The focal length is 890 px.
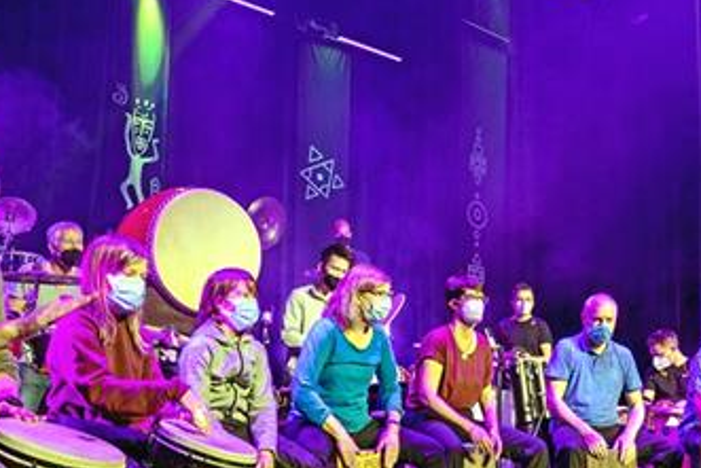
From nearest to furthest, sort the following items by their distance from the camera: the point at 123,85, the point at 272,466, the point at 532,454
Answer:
the point at 272,466 < the point at 532,454 < the point at 123,85

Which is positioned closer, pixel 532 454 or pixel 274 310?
pixel 532 454

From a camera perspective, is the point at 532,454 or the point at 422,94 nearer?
the point at 532,454

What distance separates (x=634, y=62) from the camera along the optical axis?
10.7 meters

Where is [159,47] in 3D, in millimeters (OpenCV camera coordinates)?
(-1894, -1862, 9828)

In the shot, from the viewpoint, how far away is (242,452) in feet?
9.39

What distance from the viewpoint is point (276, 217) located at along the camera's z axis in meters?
8.29

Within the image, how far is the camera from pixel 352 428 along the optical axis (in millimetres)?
4221

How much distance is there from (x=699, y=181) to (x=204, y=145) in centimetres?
536

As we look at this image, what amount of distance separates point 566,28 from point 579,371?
23.7 ft

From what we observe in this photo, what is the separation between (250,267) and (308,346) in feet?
5.05

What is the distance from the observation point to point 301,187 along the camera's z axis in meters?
10.2

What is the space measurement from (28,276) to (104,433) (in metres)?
2.84

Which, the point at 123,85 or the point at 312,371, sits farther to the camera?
the point at 123,85

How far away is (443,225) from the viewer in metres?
10.7

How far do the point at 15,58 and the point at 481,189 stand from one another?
15.5 feet

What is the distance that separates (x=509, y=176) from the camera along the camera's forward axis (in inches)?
414

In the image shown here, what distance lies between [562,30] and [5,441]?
10.4 meters

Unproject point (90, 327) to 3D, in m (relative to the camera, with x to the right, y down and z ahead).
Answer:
(-0.91, 0.34, 3.29)

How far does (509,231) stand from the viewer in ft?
33.8

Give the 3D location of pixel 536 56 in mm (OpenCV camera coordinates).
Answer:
(2405, -2245, 11460)

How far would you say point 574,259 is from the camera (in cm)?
1083

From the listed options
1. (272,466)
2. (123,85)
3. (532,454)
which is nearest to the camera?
(272,466)
